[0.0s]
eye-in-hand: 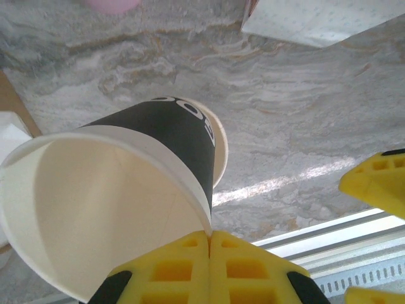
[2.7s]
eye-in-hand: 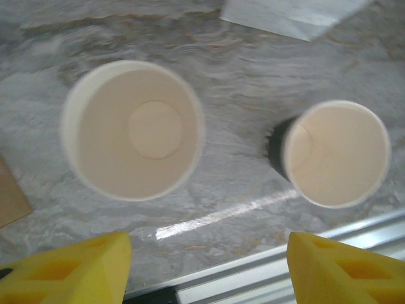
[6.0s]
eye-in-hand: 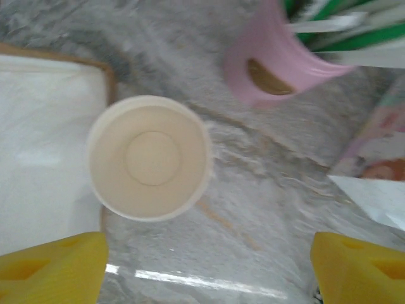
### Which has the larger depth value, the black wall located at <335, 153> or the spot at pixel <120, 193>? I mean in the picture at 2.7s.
the black wall located at <335, 153>

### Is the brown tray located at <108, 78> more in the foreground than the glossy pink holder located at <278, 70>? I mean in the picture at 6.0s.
no

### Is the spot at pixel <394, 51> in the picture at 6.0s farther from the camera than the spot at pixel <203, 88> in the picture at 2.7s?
no

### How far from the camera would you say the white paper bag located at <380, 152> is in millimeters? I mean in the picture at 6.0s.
316 mm

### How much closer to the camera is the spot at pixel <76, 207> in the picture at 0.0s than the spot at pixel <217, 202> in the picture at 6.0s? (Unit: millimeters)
202 mm

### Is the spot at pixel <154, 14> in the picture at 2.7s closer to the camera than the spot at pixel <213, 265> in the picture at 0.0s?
no

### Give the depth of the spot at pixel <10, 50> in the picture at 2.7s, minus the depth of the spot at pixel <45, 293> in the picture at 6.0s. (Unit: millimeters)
217 mm

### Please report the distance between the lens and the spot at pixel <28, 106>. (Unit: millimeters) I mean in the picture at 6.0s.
261 mm

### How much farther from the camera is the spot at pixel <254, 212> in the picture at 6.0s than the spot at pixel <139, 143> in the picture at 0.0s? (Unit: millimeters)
259 mm

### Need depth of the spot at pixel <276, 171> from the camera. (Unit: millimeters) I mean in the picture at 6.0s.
347 mm

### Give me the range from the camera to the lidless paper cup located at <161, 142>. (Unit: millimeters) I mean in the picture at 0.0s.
89 mm

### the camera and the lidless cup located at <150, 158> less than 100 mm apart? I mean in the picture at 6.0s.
no

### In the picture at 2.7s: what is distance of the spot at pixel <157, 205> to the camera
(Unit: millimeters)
305 mm

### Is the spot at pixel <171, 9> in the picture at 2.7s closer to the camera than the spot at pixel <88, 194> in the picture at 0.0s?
no

